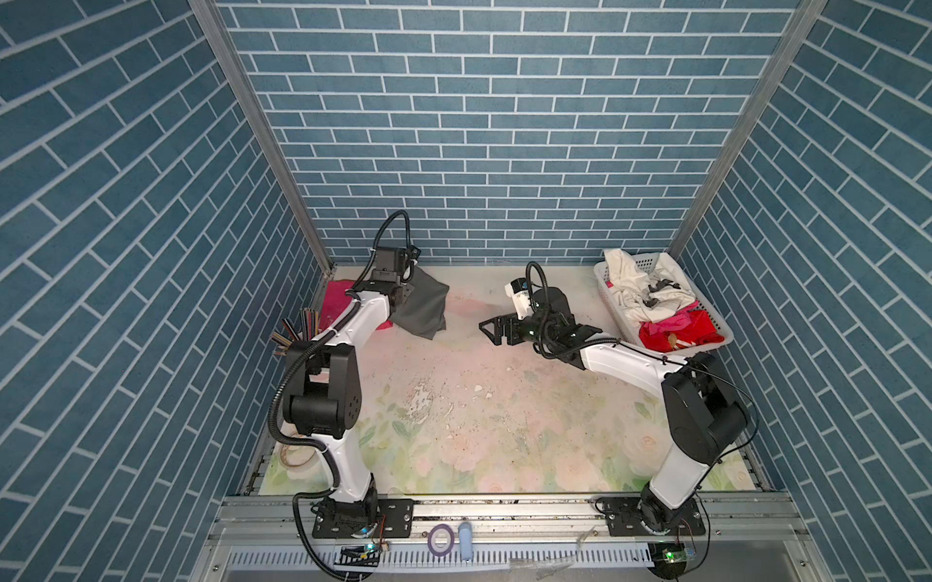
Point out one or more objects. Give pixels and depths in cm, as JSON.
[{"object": "purple tape roll", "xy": [439, 554], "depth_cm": 71.4}, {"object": "aluminium front rail", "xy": [555, 539], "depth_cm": 73.2}, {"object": "left circuit board", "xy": [369, 556], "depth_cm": 73.5}, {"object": "white t shirt", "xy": [656, 295], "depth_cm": 102.0}, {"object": "red t shirt", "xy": [702, 331], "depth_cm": 95.6}]
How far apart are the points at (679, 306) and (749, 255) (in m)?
0.202
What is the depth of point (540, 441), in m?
0.860
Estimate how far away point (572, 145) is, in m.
0.942
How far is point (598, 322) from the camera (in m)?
1.089
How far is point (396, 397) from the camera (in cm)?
92.6
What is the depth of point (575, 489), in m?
0.794
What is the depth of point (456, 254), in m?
1.245
